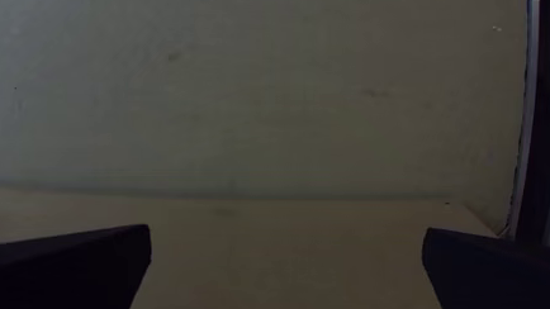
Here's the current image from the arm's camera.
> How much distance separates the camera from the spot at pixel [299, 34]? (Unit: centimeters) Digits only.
53.4
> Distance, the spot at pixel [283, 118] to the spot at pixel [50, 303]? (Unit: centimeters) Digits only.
50.2
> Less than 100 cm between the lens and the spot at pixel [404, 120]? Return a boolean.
True
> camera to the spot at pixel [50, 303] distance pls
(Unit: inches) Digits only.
2.6
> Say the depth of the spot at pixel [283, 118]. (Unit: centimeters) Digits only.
56.0
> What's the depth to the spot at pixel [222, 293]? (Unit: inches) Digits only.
13.9
